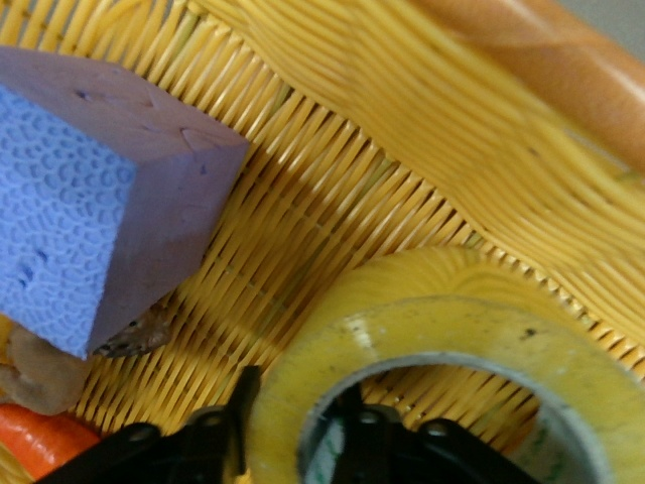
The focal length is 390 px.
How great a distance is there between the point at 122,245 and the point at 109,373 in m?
0.122

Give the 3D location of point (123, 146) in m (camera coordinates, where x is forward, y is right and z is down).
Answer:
(0.086, -0.045, -0.022)

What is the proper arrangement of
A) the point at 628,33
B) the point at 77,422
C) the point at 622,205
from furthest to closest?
the point at 77,422, the point at 628,33, the point at 622,205

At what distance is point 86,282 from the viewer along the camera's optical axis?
9.5cm

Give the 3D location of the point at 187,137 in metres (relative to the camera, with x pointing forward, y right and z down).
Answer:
(0.109, -0.039, -0.030)

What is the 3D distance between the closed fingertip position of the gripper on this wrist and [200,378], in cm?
4.5

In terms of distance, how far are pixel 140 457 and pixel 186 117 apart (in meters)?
0.099

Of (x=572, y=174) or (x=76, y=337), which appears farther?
(x=76, y=337)

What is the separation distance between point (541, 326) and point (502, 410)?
0.079 metres

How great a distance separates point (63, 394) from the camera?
6.36 inches

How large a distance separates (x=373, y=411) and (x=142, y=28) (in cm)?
14.9

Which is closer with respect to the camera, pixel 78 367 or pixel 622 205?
pixel 622 205

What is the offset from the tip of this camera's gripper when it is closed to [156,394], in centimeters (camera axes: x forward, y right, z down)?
(1.7, -6.8, 1.1)

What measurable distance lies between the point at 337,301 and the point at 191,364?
9.1 centimetres

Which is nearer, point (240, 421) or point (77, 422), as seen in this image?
point (240, 421)

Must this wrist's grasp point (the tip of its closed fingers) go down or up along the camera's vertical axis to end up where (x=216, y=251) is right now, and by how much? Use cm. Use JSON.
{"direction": "up", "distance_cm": 5.7}

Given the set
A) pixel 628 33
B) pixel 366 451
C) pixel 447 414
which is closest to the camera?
pixel 366 451

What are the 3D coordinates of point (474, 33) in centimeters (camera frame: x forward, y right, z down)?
(6.3, 2.4, -3.4)

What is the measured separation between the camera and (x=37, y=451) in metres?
0.179

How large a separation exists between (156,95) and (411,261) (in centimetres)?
9.9

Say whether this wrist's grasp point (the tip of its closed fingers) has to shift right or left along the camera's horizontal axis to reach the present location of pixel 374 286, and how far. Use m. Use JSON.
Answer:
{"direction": "right", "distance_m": 0.024}

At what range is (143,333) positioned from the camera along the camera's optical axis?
0.143 m

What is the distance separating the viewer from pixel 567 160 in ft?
0.241

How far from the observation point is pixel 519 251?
0.119m

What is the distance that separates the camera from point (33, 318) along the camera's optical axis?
0.336 ft

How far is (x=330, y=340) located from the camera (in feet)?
0.310

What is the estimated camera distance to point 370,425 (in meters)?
0.113
